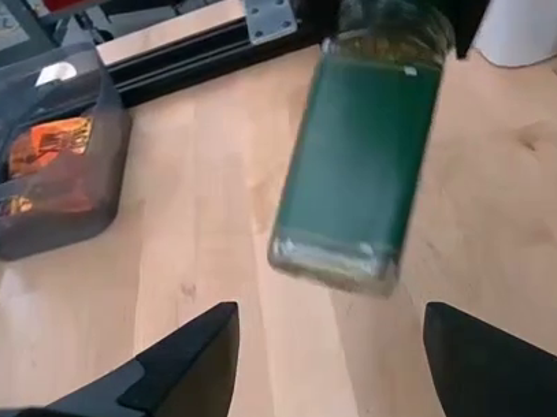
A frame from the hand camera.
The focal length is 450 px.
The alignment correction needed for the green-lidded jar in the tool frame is 0.5 in to the right and 1.6 in up.
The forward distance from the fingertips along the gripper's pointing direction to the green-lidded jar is 1.9 in.
